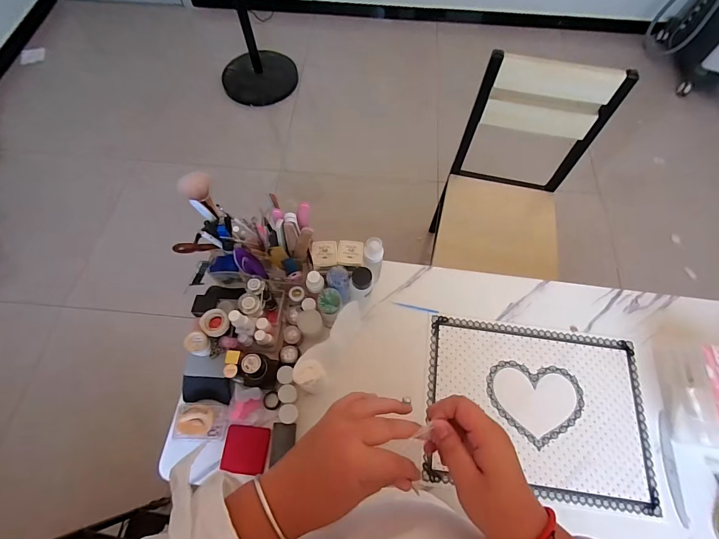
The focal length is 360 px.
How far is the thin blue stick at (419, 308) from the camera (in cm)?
71.5
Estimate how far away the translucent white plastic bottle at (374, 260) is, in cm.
67.0
